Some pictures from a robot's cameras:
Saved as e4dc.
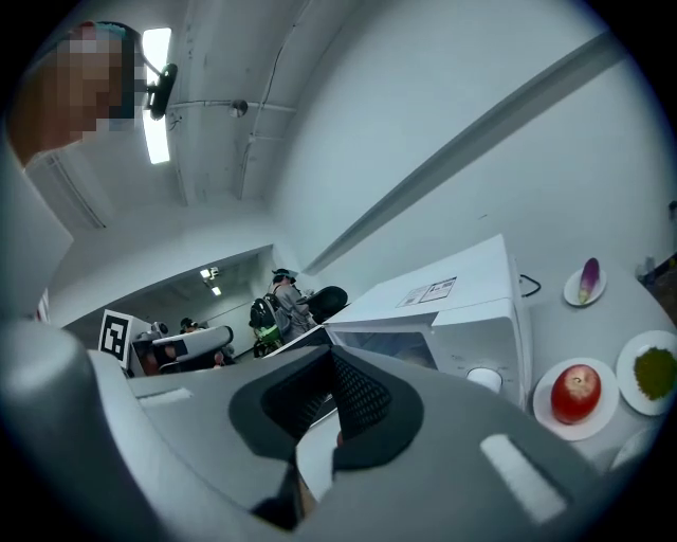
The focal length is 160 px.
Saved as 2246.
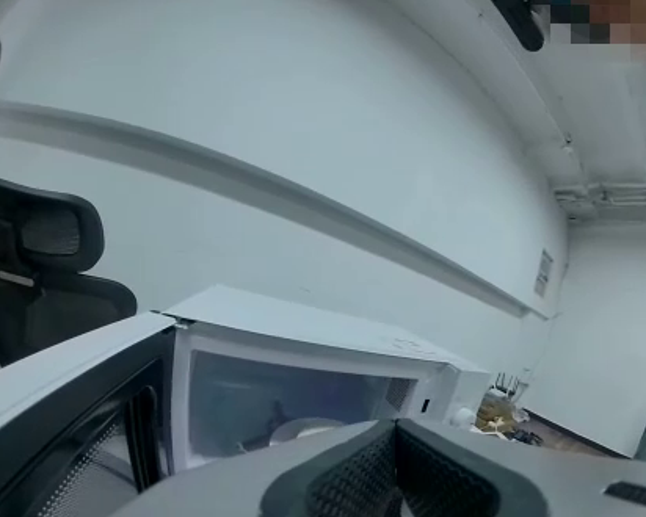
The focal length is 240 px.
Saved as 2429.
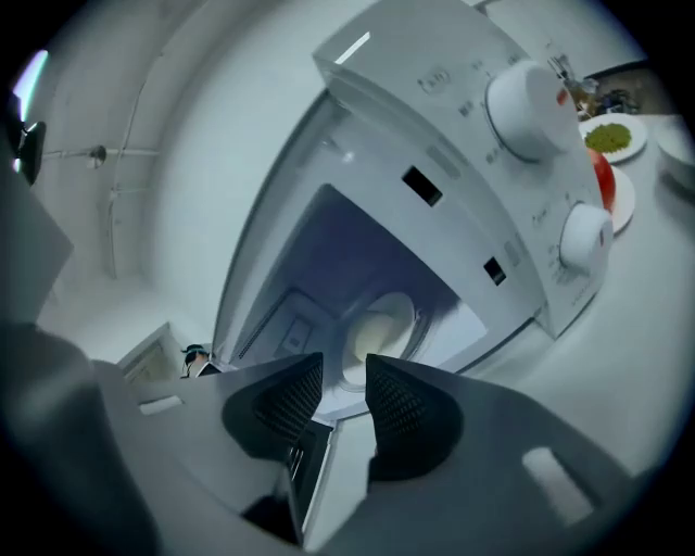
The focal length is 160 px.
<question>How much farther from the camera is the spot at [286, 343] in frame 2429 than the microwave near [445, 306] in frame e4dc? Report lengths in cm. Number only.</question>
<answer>17</answer>
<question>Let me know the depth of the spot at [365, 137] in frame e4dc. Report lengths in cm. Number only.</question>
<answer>107</answer>
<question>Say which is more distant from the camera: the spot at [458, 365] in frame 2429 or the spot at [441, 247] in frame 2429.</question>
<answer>spot at [458, 365] in frame 2429</answer>
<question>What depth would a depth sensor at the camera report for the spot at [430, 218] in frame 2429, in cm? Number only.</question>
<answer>8</answer>
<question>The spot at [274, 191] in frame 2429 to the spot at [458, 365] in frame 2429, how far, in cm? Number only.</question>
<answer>22</answer>
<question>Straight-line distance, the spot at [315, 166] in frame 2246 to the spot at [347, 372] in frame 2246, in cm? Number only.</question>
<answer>118</answer>
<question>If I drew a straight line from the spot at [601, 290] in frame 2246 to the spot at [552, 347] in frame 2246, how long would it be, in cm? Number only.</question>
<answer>105</answer>
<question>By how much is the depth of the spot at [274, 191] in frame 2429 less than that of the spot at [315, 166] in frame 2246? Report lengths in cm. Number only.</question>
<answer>118</answer>
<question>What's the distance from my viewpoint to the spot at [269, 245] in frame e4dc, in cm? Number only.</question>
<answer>254</answer>
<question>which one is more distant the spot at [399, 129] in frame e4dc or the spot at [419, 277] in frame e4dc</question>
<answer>spot at [399, 129] in frame e4dc</answer>
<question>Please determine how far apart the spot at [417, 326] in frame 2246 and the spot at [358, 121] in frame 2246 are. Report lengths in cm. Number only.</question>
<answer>147</answer>
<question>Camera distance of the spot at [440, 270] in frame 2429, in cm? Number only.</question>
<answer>10</answer>
